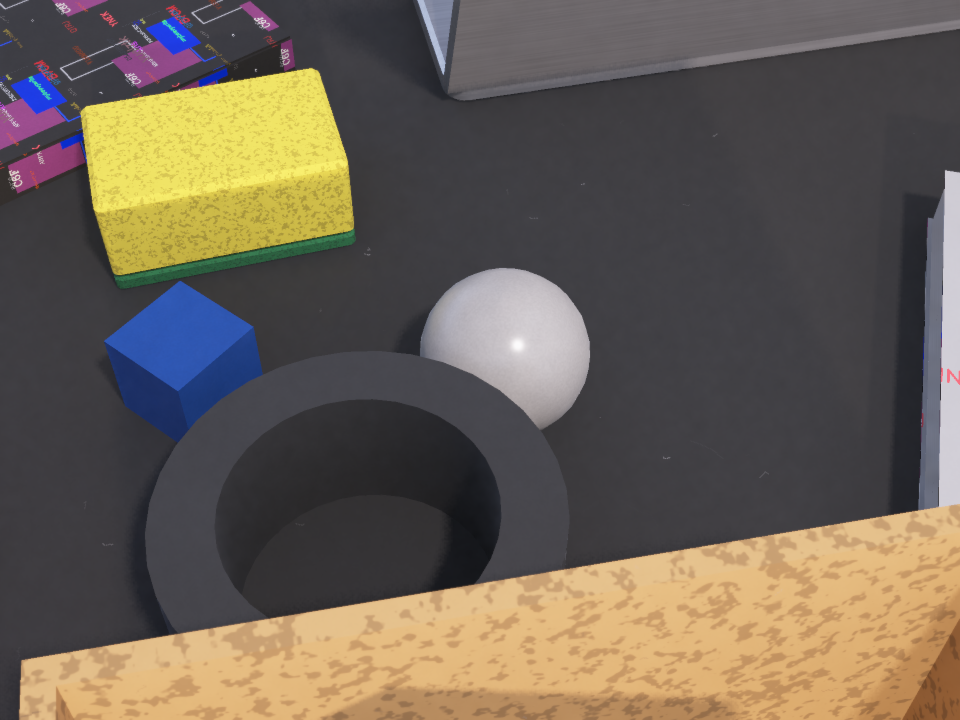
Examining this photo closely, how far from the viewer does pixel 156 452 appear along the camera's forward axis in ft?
1.385

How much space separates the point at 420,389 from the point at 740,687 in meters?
0.128

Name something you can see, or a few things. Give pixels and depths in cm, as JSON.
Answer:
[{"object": "sponge", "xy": [217, 177], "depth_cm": 44.7}, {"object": "ball", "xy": [513, 339], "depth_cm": 38.8}]

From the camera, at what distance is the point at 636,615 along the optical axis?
26.3cm

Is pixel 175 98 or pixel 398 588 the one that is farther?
pixel 175 98

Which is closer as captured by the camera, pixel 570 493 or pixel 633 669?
pixel 633 669

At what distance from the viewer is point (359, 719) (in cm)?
27.5

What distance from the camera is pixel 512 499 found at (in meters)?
0.353

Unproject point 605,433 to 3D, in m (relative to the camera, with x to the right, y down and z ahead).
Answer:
(0.041, 0.024, 0.428)

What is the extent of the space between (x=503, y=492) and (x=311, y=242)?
159mm

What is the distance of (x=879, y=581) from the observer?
272mm

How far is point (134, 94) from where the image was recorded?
0.512 meters

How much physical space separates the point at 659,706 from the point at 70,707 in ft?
0.422

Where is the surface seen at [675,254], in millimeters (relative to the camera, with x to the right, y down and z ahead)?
(71, -38, 480)

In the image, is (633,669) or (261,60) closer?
(633,669)

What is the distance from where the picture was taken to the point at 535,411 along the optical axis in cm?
39.6

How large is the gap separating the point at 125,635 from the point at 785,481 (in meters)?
0.206

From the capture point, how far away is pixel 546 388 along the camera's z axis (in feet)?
1.290
